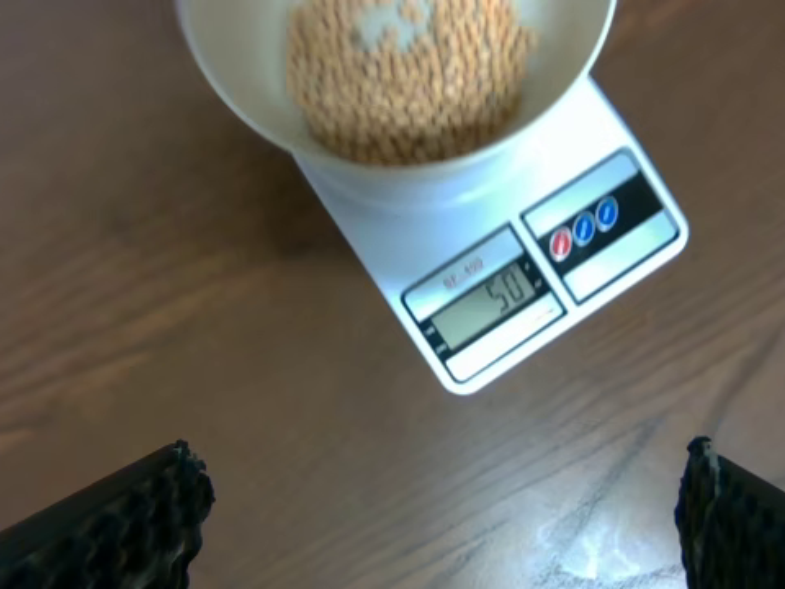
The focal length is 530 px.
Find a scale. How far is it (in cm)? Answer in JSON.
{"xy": [496, 264], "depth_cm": 26.8}
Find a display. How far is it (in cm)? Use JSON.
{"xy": [502, 295], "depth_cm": 26.9}
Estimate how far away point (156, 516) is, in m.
0.086
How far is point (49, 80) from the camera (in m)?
0.301
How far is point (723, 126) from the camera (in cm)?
29.6
